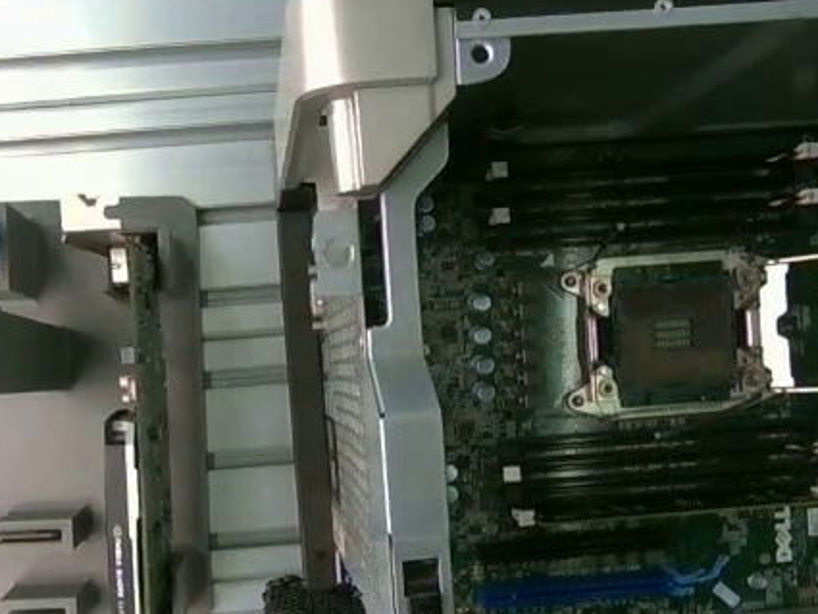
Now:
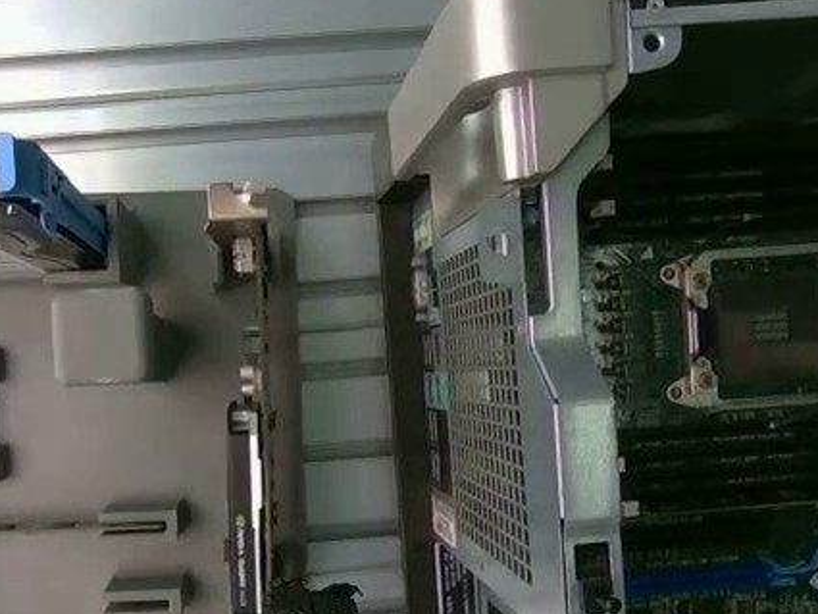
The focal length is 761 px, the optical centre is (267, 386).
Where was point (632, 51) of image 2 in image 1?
[460, 62]
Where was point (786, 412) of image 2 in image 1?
[688, 420]
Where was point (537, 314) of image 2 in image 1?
[376, 326]
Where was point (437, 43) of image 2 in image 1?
[285, 54]
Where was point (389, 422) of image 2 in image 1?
[290, 430]
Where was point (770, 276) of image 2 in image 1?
[672, 283]
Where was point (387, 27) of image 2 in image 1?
hidden
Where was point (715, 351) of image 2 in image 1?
[615, 359]
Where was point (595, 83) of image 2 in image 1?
[422, 95]
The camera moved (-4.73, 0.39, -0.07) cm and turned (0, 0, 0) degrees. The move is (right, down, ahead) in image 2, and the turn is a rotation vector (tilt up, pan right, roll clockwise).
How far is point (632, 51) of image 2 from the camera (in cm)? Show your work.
Same point in image 1: (460, 62)
Lens distortion: small
Without the rotation = (460, 62) rotated by (0, 0, 0) degrees = (460, 62)
Parallax in x = 460 - 632 = -172 px
Pixels from centre = 460 - 267 = 193 px
Depth = (focal length * move right - pixels from centre * move ahead) / parallax = (761 * (-4.73) - 193 * (-0.07)) / (-172) = (-3599.53 - (-13.51)) / (-172) = -3586.02 / (-172) = 20.8 cm
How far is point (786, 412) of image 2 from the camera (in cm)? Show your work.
Same point in image 1: (688, 420)
Lens distortion: small
Without the rotation = (688, 420) rotated by (0, 0, 0) degrees = (688, 420)
Parallax in x = 688 - 786 = -98 px
Pixels from centre = 688 - 267 = 421 px
Depth = (focal length * move right - pixels from centre * move ahead) / parallax = (761 * (-4.73) - 421 * (-0.07)) / (-98) = (-3599.53 - (-29.47)) / (-98) = -3570.06 / (-98) = 36.4 cm
